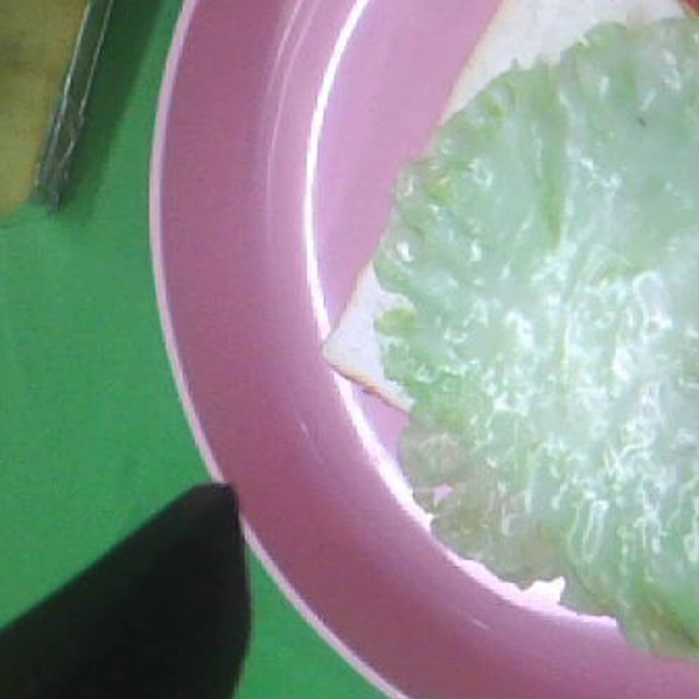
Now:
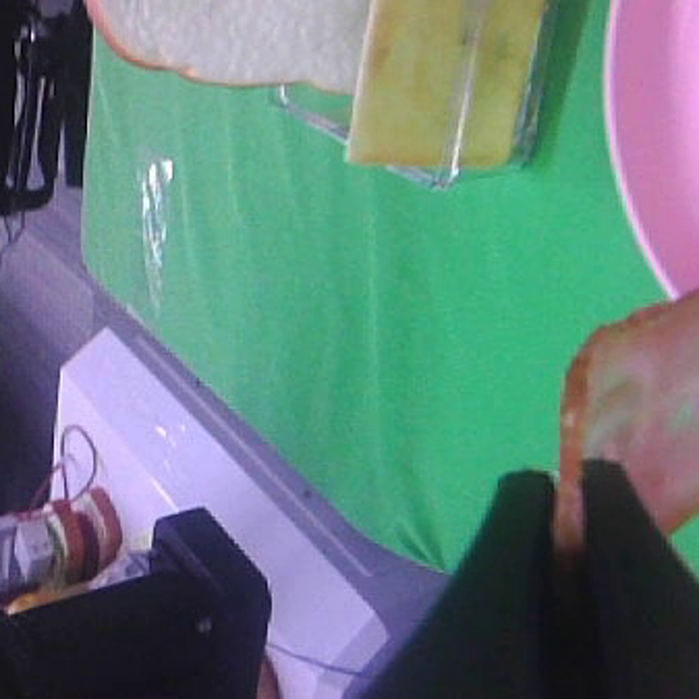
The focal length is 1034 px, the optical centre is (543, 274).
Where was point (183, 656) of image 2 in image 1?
out of view
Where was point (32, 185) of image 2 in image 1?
out of view
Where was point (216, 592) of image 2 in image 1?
out of view
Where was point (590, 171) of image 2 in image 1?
[144, 242]
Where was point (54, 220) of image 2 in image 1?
out of view
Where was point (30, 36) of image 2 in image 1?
out of view
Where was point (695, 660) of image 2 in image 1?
on the gripper
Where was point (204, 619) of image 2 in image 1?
out of view
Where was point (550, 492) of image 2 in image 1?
on the gripper
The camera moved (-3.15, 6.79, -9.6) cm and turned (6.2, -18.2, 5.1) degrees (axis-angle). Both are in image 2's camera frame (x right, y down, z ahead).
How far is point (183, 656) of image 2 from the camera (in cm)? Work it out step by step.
Same point in image 1: out of view, so can't triangulate
Depth by eye ≈ 55.9 cm
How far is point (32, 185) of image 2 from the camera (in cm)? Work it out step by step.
Same point in image 1: out of view, so can't triangulate
Depth by eye ≈ 188.0 cm
